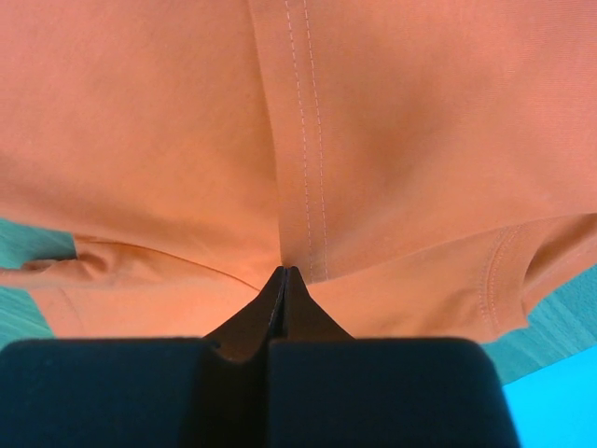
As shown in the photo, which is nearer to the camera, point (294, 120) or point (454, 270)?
point (294, 120)

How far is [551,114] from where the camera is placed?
0.156m

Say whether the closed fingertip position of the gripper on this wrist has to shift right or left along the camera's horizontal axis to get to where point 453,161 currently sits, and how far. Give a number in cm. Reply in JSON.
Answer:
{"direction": "right", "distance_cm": 7.5}

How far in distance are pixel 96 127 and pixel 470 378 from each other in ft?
0.557

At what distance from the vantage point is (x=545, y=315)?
246 millimetres

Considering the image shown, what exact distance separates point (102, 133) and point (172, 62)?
45 millimetres

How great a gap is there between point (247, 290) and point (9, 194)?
4.89 inches

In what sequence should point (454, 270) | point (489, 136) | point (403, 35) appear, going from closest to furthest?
point (403, 35)
point (489, 136)
point (454, 270)

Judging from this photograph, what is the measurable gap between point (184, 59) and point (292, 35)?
0.043 meters

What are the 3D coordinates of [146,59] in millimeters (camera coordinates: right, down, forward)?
(-59, -65, 141)

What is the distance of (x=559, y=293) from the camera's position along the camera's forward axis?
0.233m

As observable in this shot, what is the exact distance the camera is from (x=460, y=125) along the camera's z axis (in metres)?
0.159

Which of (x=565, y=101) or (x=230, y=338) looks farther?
(x=565, y=101)

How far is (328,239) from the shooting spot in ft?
0.564

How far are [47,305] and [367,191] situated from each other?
188mm

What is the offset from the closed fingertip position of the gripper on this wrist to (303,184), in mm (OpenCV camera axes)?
(7, -38, 18)

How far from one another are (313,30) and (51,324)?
0.216 meters

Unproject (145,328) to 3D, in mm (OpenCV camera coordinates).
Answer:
(-92, 60, 218)

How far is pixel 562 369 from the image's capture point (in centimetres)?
28.0

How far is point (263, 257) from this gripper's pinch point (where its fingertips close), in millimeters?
54

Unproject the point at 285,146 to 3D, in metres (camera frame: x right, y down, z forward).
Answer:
(-0.006, -0.035, 0.161)

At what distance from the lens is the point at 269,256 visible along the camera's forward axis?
0.201 metres

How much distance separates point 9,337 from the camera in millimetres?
241

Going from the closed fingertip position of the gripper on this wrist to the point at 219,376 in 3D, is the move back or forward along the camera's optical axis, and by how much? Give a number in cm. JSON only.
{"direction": "back", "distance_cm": 10.5}

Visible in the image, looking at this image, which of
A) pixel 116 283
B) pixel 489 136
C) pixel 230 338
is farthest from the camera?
pixel 116 283

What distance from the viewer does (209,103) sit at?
0.152 m
